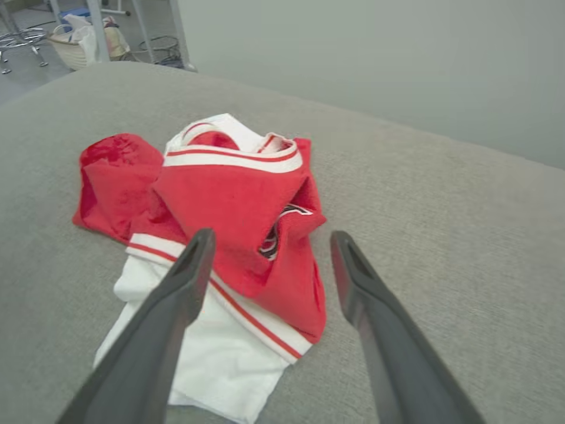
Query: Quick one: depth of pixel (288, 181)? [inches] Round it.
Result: approximately 7 in
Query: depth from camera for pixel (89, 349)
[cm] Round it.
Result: approximately 20 cm
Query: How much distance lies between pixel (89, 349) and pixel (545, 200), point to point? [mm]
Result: approximately 440 mm
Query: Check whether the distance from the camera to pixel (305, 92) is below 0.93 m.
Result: yes
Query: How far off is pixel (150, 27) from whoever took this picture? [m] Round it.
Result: approximately 1.78 m
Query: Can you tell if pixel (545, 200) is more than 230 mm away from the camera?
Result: yes
